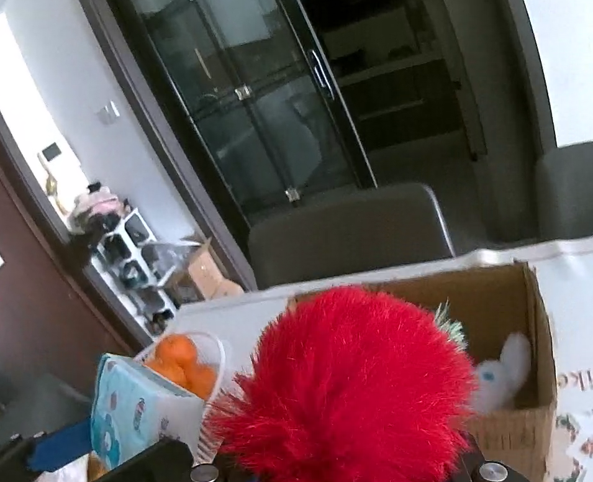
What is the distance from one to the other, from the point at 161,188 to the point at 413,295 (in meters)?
1.650

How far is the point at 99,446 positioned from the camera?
145mm

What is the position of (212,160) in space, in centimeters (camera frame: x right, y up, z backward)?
(-39.0, 37.7, -172.5)

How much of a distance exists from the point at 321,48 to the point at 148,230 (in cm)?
121.1

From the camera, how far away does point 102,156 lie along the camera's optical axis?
69.55 inches

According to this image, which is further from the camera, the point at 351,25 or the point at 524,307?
the point at 351,25

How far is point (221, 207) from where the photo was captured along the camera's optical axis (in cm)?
184.3

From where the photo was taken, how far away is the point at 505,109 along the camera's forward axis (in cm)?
129.9

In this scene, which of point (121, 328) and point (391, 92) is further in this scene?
point (391, 92)

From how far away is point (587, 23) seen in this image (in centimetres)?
81.6

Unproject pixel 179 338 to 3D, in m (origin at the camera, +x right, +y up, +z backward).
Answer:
(-0.184, -0.144, -0.561)

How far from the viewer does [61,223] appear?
5.614ft

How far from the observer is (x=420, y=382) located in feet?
0.256

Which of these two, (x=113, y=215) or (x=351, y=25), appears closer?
(x=113, y=215)

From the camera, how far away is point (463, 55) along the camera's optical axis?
1253 mm

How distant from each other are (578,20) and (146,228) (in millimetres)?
2038

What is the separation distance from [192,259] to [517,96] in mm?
1578
